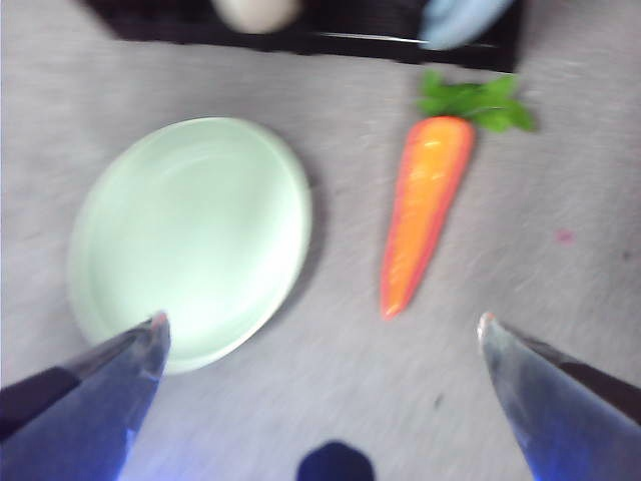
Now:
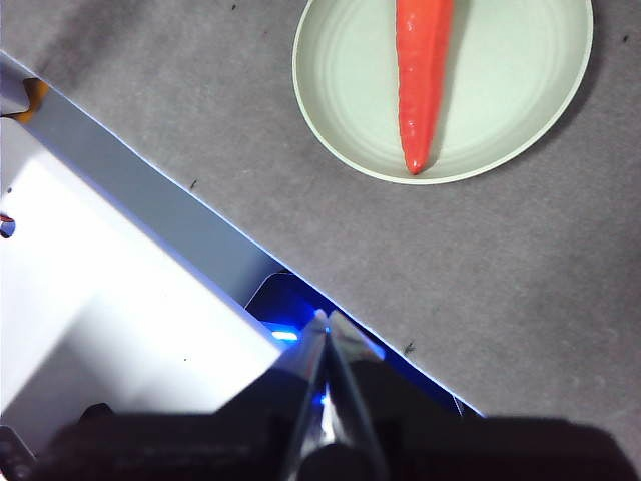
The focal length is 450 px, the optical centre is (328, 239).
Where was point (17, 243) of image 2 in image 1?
out of view
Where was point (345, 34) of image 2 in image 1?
[124, 239]
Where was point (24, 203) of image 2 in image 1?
out of view
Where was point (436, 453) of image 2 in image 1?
on the gripper
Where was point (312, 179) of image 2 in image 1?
hidden
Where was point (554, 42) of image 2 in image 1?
[287, 208]
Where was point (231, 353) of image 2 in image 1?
out of view
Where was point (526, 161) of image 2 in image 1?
[293, 312]
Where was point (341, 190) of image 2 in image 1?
hidden
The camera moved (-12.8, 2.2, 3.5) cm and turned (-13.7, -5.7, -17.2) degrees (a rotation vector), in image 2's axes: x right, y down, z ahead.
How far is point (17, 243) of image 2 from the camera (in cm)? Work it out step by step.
Same point in image 1: out of view, so can't triangulate
Estimated depth ≈ 44.0 cm
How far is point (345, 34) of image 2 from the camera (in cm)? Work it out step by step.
Same point in image 1: (124, 239)
Lens distortion: small
Without the rotation = (124, 239) rotated by (13.7, 5.7, 17.2) degrees = (193, 78)
Parallax in x = 193 - 345 = -152 px
Pixels from centre = 193 - 328 = -135 px
Depth = (focal length × move right - pixels from centre × move ahead) / parallax = (450 × (-12.8) - (-135) × 3.5) / (-152) = (-5760 - (-472.5)) / (-152) = -5287.5 / (-152) = 34.8 cm
